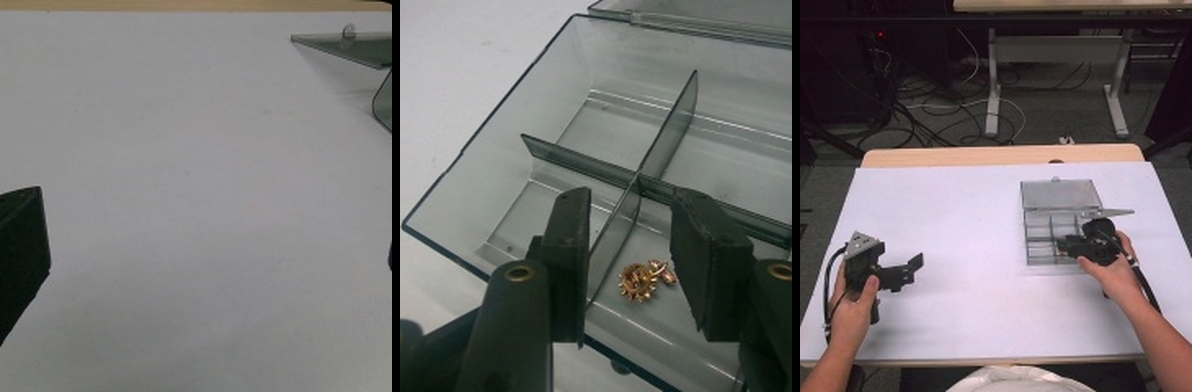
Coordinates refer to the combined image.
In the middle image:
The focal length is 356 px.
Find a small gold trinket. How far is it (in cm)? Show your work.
Location: (645, 278)
Edges: (644, 263), (650, 298)
Apparent size = sqrt((650 - 644)^2 + (298 - 263)^2) = 36 px
Actual size ≈ 1.3 cm
Distance from the camera = focal length * actual size / apparent size = 356 * 1.3 / 36 = 12.9 cm
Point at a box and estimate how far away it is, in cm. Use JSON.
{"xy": [500, 196], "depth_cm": 16.4}
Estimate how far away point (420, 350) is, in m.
0.055
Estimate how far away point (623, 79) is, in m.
0.188
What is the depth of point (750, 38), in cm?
13.4
